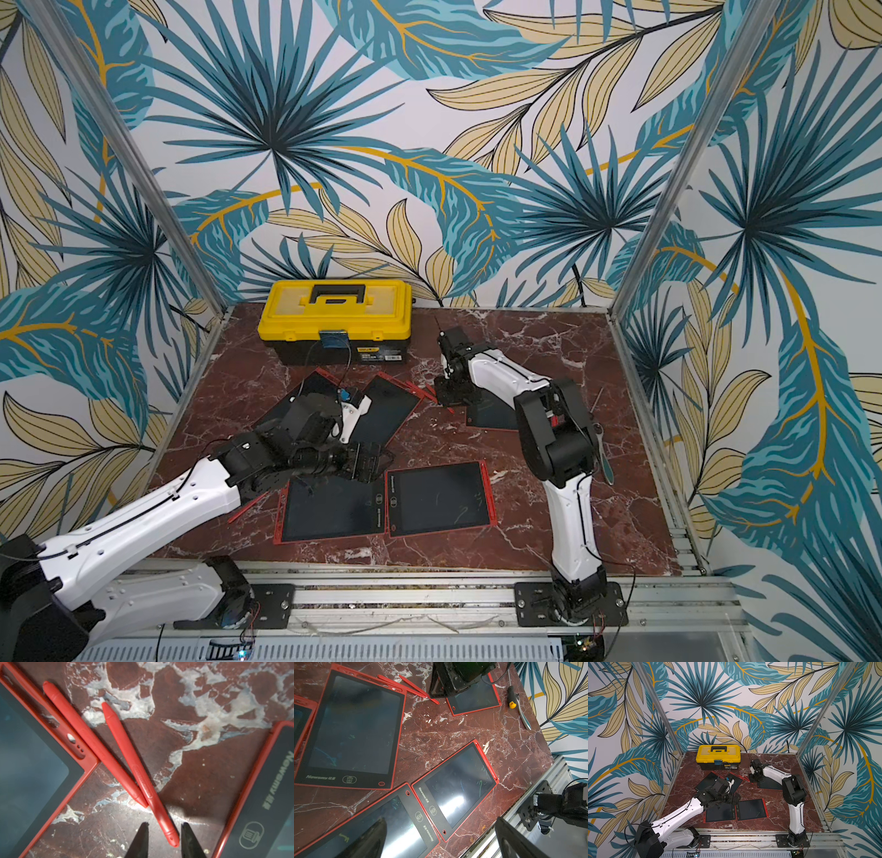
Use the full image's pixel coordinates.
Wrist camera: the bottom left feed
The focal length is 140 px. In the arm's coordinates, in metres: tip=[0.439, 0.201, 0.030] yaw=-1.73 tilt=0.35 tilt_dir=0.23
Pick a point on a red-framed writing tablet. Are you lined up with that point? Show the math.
Red-framed writing tablet: at (11, 756)
Going straight down, the gripper lands at: (166, 819)
Error right in the picture ≈ -0.134 m
Error up in the picture ≈ 0.040 m
Picture right, in the arm's axes = (cos(yaw), sin(yaw)) = (cos(-1.73), sin(-1.73)) = (-0.159, -0.987)
Picture up, in the arm's axes = (-sin(yaw), cos(yaw)) = (0.987, -0.159)
Move = error right × picture right + error up × picture up = -0.134 × (-0.159, -0.987) + 0.040 × (0.987, -0.159) = (0.061, 0.126) m
New position = tip + move = (0.439, 0.201) + (0.061, 0.126) = (0.500, 0.327) m
Length of the move = √(0.061² + 0.126²) = 0.140 m
Lined up (within 0.02 m)? 0.140 ≥ 0.02, so no
